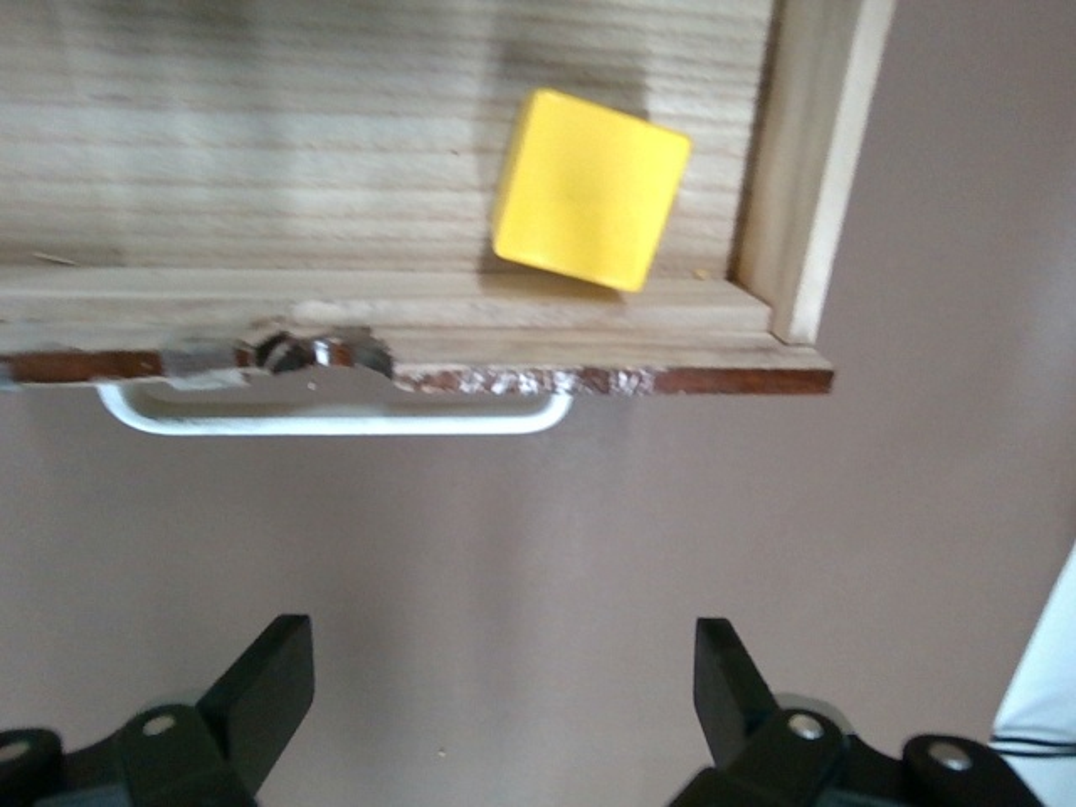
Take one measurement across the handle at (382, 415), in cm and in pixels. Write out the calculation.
Real size ≈ 16.0 cm
Opposite edges: (107, 410), (560, 419)
Size in pixels = √((560 − 107)² + (419 − 410)²) = 453 px
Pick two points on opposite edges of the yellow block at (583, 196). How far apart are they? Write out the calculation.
Real size ≈ 5.0 cm
Opposite edges: (558, 272), (613, 110)
Size in pixels = √((613 − 558)² + (272 − 110)²) = 171 px
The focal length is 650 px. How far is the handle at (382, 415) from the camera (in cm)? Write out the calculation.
Distance from the camera = focal length × real size / size in pixels = 650 × 16.0 / 453 = 23.0 cm
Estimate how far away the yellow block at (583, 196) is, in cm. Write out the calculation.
Distance from the camera = focal length × real size / size in pixels = 650 × 5.0 / 171 = 19.0 cm
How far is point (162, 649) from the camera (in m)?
0.44
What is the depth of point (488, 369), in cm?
19.8
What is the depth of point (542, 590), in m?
0.46
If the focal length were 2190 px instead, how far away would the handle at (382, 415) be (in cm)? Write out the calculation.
Distance from the camera = focal length × real size / size in pixels = 2190 × 16.0 / 453 = 77.4 cm
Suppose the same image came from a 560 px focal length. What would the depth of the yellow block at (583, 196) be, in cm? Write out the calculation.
Distance from the camera = focal length × real size / size in pixels = 560 × 5.0 / 171 = 16.4 cm
